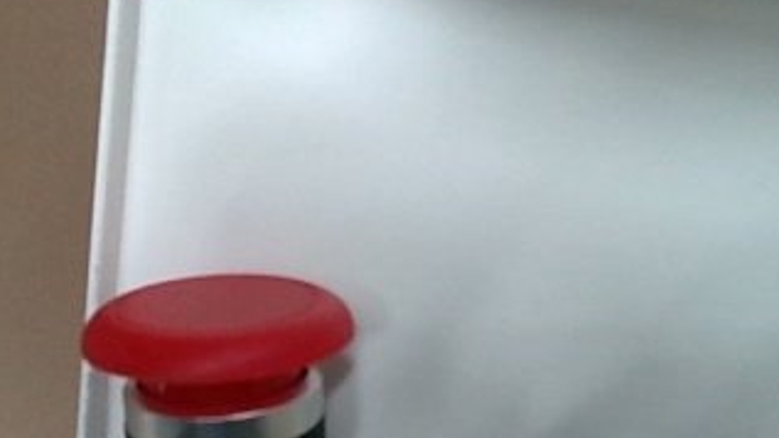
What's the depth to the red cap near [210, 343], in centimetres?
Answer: I'd say 13.0 centimetres.
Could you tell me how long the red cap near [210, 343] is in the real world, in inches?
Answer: Best guess, 1.5 inches.
